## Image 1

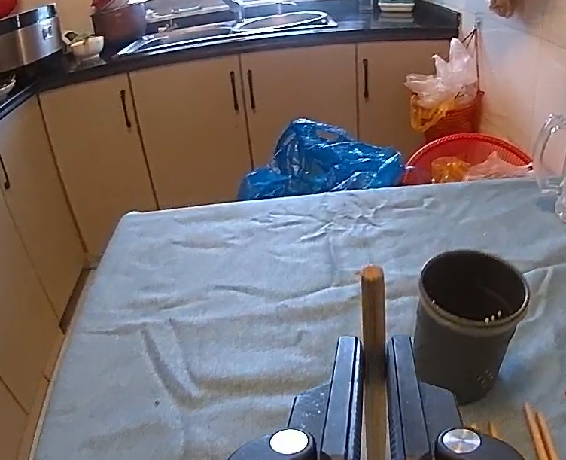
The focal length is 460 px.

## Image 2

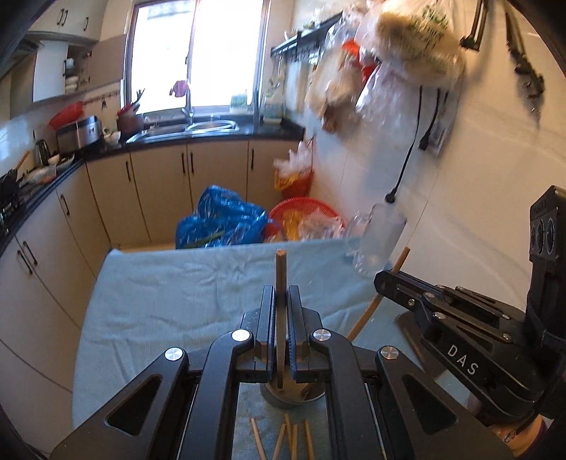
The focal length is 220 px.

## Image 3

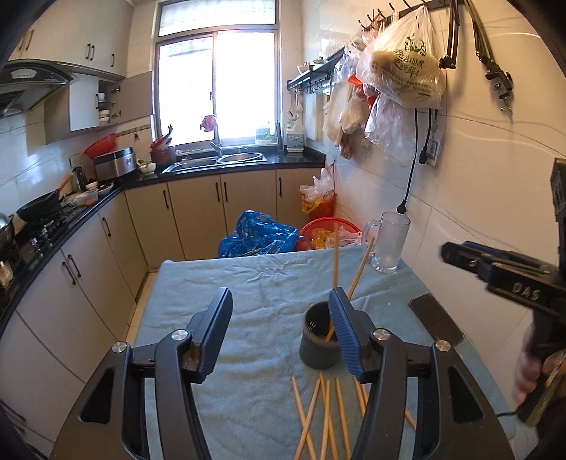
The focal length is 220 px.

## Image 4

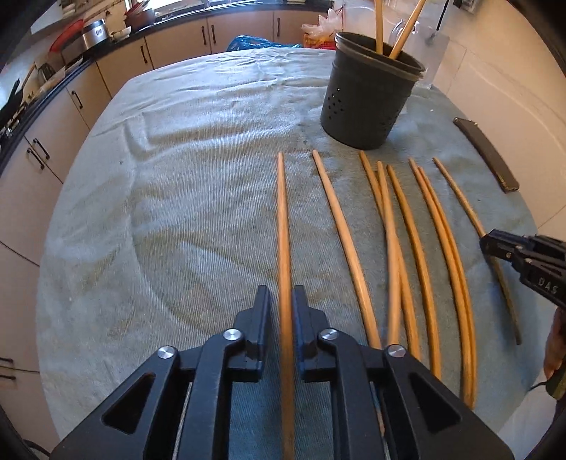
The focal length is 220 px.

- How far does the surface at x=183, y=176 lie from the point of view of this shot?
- 0.17 metres
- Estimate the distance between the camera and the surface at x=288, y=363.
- 0.11 metres
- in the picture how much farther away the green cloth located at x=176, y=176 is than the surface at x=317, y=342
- 0.09 metres
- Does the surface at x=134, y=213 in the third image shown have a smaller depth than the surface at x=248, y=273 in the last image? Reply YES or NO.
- NO
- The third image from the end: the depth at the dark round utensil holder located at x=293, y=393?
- 0.18 metres
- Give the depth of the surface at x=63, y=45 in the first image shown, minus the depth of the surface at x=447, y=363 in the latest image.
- 1.42 metres
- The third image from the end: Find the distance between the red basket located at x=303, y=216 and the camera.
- 0.93 metres
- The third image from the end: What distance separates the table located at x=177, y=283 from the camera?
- 0.39 metres
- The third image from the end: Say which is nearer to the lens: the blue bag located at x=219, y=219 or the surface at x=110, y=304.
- The surface at x=110, y=304
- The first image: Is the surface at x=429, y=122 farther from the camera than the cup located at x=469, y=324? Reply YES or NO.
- YES
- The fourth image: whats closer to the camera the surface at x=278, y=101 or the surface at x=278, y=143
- The surface at x=278, y=143
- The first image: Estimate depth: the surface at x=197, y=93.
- 1.43 metres
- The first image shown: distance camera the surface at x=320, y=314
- 0.44 metres
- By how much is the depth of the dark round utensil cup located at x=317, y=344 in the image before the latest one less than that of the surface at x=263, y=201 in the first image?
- 0.35 metres
